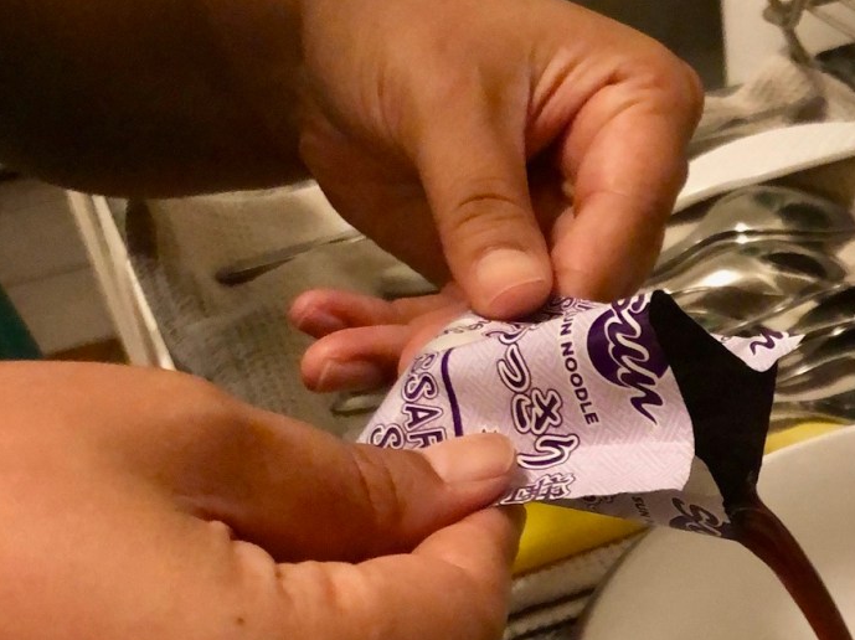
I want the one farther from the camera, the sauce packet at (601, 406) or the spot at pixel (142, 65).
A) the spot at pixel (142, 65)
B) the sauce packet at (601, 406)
A

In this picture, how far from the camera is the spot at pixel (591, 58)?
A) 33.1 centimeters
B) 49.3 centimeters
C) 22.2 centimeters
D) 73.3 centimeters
B

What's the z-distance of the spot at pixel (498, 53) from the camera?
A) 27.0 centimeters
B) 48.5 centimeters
B

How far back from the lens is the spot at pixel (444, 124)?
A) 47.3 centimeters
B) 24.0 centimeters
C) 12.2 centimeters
A

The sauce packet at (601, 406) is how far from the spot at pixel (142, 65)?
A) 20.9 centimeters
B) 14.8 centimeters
A

